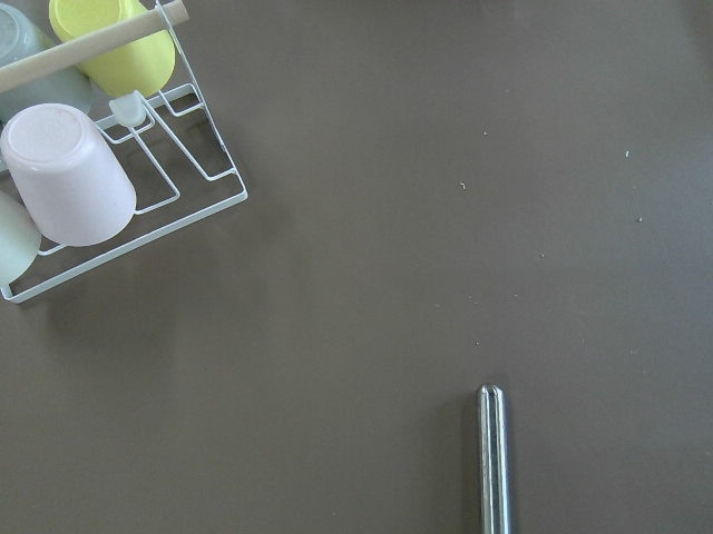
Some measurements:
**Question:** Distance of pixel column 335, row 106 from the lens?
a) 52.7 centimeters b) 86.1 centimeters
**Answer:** a)

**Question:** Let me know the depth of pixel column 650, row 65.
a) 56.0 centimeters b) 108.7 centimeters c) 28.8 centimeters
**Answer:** a)

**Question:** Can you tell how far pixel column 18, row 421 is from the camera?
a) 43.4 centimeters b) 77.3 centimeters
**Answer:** a)

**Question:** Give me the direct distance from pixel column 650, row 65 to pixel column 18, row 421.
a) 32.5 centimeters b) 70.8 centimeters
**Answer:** b)

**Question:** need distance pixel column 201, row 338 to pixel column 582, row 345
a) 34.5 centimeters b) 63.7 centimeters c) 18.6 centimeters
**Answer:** a)

